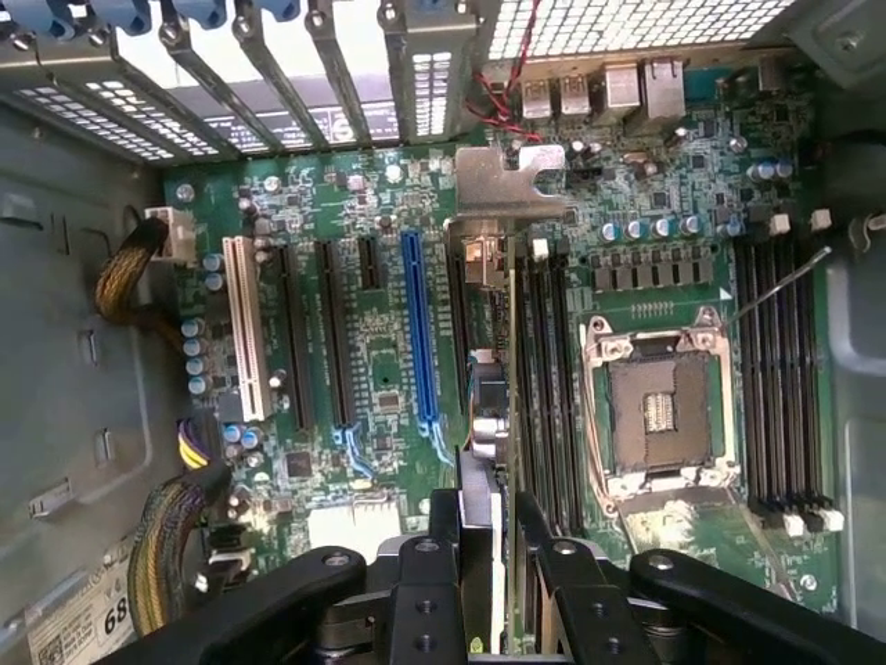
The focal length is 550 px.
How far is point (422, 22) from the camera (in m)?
0.15
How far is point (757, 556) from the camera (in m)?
0.28
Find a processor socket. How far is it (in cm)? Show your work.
Position in the image: (658, 408)
Edge pixels: (654, 331), (665, 490)
Size in pixels = sqrt((665 - 654)^2 + (490 - 331)^2) = 159 px
Real size ≈ 7.9 cm
Distance = focal length * real size / size in pixels = 550 * 7.9 / 159 = 27.3 cm
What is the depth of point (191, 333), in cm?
25.6
